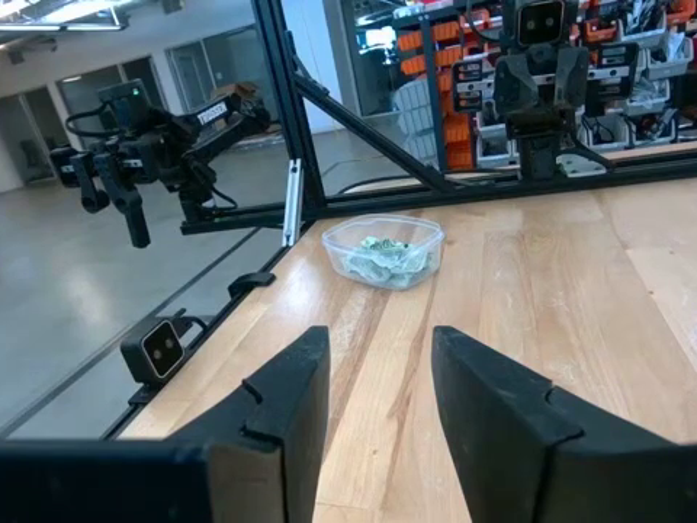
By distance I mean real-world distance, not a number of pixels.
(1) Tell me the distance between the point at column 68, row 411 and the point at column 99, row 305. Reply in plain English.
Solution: The distance is about 1043 mm.
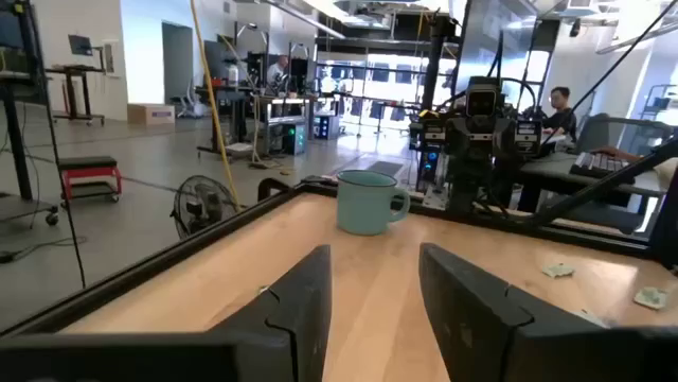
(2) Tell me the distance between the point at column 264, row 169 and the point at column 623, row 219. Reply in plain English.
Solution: The distance is about 3759 mm.
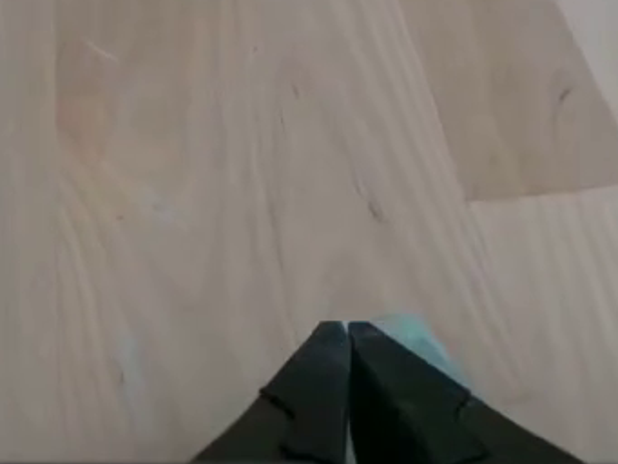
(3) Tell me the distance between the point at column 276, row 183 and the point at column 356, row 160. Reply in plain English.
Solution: The distance is about 21 mm.
